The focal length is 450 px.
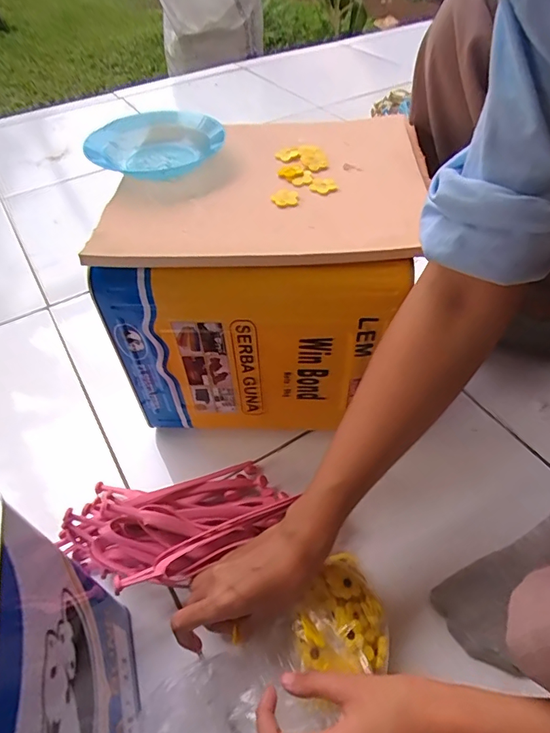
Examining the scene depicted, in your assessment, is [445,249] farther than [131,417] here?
No

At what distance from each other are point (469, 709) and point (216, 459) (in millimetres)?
326

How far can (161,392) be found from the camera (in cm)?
46.3

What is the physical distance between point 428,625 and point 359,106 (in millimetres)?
1204

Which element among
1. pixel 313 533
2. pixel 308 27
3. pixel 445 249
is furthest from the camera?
pixel 308 27

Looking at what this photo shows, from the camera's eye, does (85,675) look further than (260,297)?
No

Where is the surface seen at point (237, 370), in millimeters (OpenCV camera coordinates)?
(-36, 3, 430)

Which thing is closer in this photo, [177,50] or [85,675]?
[85,675]

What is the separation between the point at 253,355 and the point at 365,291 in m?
0.117

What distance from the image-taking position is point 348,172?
0.415 metres

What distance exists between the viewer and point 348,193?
39.8 cm

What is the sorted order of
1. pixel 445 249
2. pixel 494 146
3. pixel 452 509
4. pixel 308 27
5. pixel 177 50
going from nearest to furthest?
pixel 494 146 < pixel 445 249 < pixel 452 509 < pixel 177 50 < pixel 308 27

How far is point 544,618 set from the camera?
23.2cm

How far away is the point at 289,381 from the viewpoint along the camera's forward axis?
0.439 metres

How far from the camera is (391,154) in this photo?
1.409ft

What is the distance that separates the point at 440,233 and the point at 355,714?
291mm

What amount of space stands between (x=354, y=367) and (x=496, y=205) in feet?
0.672

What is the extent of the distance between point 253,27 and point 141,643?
1.712 metres

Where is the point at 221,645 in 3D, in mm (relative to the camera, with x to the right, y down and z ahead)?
(-46, 240, 388)

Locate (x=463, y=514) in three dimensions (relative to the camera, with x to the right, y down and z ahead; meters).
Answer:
(0.192, 0.150, 0.460)

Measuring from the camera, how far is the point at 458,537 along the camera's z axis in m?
0.447

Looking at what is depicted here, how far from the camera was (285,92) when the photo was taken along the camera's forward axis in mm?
1493

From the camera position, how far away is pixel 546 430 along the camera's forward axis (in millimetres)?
518
